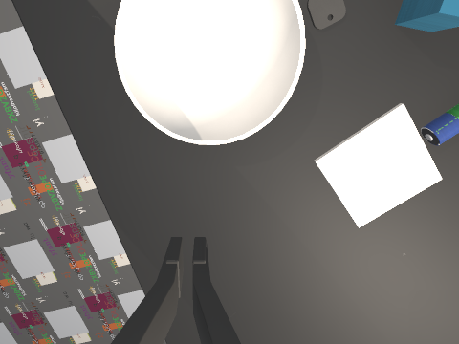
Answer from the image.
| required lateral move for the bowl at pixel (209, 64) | Right. |
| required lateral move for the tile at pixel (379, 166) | Right. |
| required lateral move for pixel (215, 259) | Right. |
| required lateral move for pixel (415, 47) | Right. |
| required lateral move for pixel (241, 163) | Right. |
